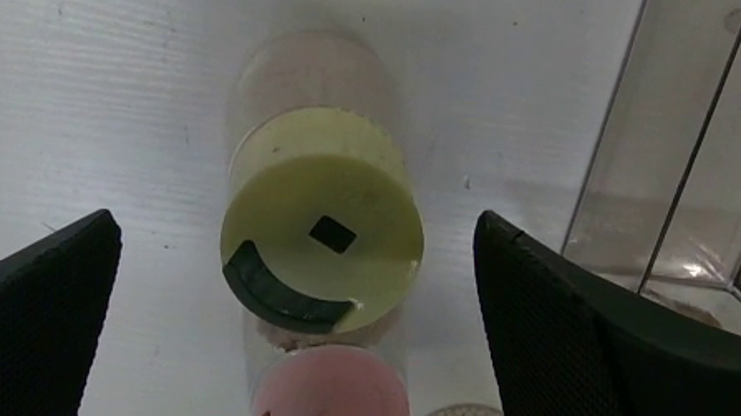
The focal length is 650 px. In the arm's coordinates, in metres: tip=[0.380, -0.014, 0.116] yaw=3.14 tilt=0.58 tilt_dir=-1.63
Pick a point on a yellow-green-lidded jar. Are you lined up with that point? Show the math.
Yellow-green-lidded jar: at (322, 231)
Going straight down, the gripper lands at: (291, 219)
Error right in the picture: about 0.006 m
Error up in the picture: about -0.001 m
Picture right, in the arm's axes = (cos(yaw), sin(yaw)) = (cos(3.14), sin(3.14)) = (-1.000, 0.002)
Picture up, in the arm's axes = (-sin(yaw), cos(yaw)) = (-0.002, -1.000)
Move = error right * picture right + error up * picture up = 0.006 * (-1.000, 0.002) + (-0.001) * (-0.002, -1.000) = (-0.006, 0.001) m
New position = tip + move = (0.380, -0.014) + (-0.006, 0.001) = (0.374, -0.013) m
Distance to move = sqrt((-0.006)^2 + 0.001^2) = 0.006 m
Lined up (within 0.02 m)? 0.006 < 0.02, so yes
